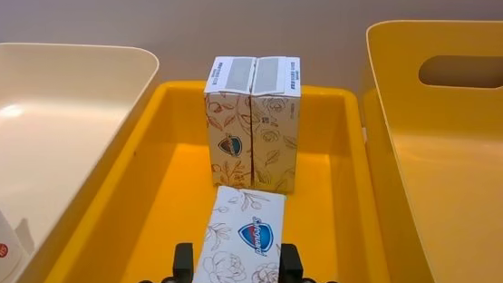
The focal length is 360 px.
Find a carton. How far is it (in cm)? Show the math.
Pixel: (276, 92)
Endpoints: (252, 124), (297, 124)
Size in the image = 297 − 252 = 45 px
Actual size ≈ 3.4 cm
Distance = focal length × actual size ÷ size in the image = 360 × 3.4 ÷ 45 = 27.2 cm
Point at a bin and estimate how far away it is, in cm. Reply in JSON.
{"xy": [151, 204], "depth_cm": 31.6}
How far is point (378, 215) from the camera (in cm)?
20.9
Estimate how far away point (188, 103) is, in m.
0.341
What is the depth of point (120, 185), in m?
0.251
